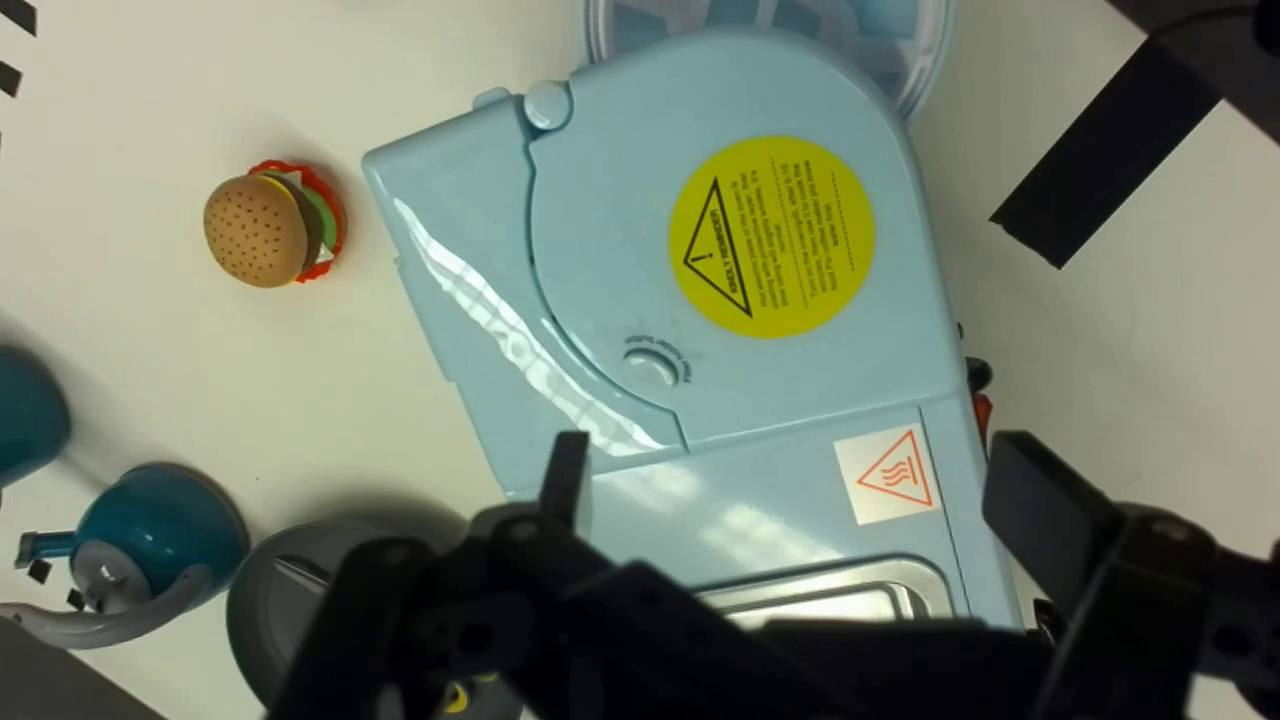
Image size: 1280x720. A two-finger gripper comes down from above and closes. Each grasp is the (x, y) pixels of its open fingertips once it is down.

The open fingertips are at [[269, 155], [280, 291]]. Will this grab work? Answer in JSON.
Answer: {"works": true}

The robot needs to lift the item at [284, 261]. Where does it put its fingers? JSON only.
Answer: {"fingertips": [[244, 157], [308, 292]]}

